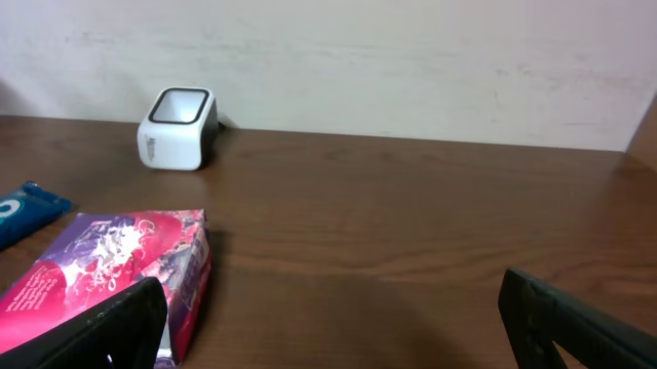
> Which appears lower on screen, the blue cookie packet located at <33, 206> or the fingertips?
the fingertips
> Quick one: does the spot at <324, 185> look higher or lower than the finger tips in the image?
higher
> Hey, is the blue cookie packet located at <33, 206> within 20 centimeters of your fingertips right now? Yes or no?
no
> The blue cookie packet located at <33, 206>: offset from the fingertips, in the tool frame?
31.1 centimeters to the left, 9.6 centimeters down, 23.3 centimeters forward
